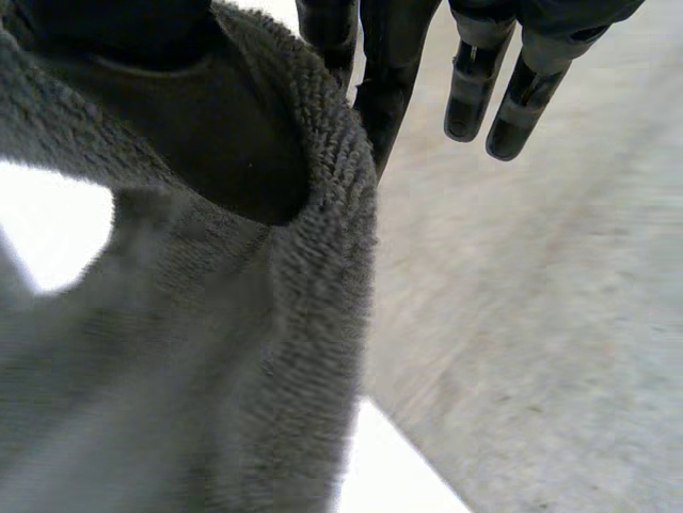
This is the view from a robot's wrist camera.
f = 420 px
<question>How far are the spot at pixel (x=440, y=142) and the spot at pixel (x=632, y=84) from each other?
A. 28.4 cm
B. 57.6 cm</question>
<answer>A</answer>
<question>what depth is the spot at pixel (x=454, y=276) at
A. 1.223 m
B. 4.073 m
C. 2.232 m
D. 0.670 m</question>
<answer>D</answer>
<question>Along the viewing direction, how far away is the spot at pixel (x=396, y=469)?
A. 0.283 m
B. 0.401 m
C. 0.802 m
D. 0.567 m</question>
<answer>D</answer>
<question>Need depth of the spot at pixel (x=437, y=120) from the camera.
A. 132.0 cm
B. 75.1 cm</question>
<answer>B</answer>
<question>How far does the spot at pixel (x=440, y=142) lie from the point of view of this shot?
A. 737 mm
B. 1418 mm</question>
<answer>A</answer>
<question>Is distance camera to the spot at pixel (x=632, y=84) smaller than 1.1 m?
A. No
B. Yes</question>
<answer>B</answer>
